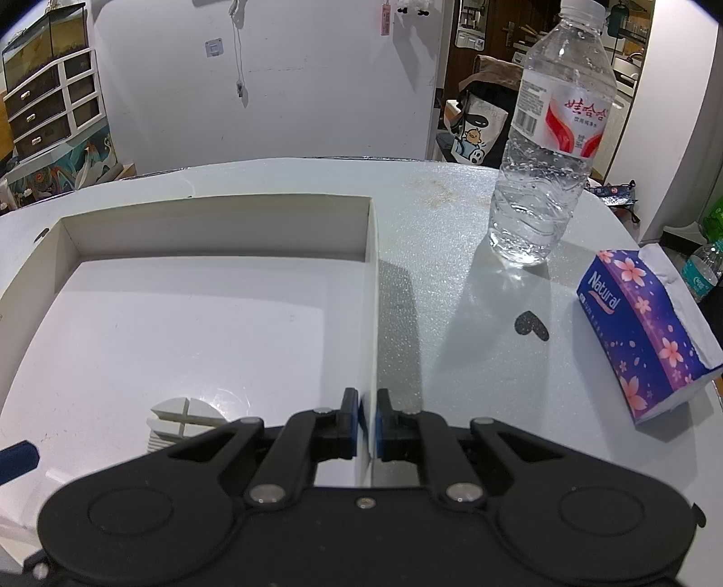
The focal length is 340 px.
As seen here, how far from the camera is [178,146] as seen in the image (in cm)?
91.0

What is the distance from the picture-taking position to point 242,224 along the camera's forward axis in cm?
23.7

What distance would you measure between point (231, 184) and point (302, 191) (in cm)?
8.8

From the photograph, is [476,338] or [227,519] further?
[476,338]

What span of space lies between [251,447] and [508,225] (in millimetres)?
240

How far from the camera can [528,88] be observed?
0.568 ft

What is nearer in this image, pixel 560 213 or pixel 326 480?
pixel 326 480

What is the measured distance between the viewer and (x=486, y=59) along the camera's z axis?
70.5 cm

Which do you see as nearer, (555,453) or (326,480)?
(555,453)

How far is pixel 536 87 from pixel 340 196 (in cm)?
15.8

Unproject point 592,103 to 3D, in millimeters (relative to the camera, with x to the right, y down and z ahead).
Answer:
(144, -135, 148)

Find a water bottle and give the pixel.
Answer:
(548,135)

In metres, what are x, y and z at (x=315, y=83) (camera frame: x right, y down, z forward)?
(-0.155, -0.672, 0.808)

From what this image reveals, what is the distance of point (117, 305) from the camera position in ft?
0.704

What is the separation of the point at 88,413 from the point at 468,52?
10.503ft

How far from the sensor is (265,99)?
0.834 m

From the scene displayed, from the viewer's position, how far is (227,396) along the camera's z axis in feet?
0.580

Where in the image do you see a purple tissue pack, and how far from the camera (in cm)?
(646,343), 15.6 cm

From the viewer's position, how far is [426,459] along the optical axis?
6.7 cm
